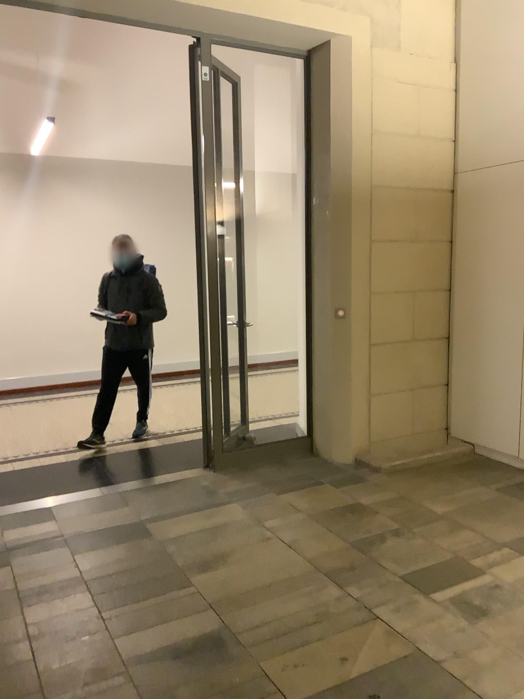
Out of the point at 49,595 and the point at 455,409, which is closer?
the point at 49,595

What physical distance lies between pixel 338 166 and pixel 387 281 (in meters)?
0.95

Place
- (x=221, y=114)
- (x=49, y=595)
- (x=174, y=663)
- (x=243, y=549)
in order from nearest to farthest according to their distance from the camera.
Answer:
(x=174, y=663), (x=49, y=595), (x=243, y=549), (x=221, y=114)

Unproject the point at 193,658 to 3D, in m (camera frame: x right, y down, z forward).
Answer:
(-0.26, 1.24, 2.29)

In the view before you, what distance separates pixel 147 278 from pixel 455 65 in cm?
301

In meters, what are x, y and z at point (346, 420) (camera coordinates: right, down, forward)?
(0.65, 0.60, 4.43)

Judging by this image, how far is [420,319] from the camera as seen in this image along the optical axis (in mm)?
4719

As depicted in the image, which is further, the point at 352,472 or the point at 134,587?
the point at 352,472

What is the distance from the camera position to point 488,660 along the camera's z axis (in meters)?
2.25

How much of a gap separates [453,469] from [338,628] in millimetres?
2200

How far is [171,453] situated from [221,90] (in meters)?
2.95

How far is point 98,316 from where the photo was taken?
4.86 metres

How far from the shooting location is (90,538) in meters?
3.31

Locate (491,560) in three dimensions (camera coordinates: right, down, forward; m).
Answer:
(1.18, 1.12, 2.99)

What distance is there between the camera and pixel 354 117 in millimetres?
4219

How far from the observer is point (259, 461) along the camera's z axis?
4559 mm

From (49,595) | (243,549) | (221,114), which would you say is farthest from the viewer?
(221,114)

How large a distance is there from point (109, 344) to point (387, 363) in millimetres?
2272

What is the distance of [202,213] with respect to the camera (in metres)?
4.23

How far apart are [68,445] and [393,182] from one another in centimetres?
339

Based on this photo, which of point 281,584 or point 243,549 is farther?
point 243,549

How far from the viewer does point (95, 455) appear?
4.67m

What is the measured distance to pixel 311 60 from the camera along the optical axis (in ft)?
14.2
